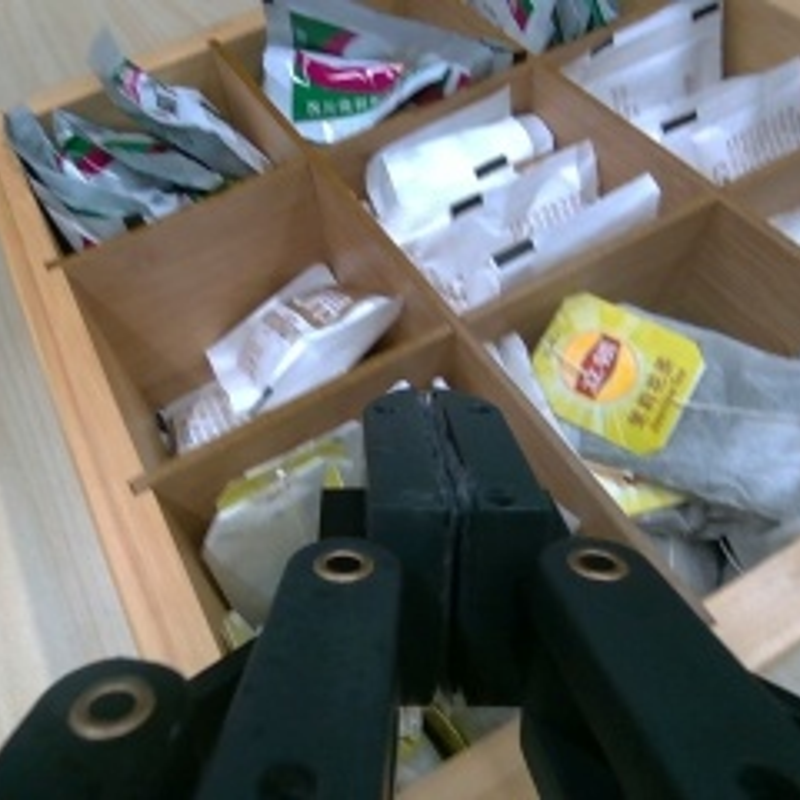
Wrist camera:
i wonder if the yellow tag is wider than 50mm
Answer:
nope
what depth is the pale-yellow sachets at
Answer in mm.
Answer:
141
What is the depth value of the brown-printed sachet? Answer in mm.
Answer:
169
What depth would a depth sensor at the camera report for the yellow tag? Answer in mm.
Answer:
150
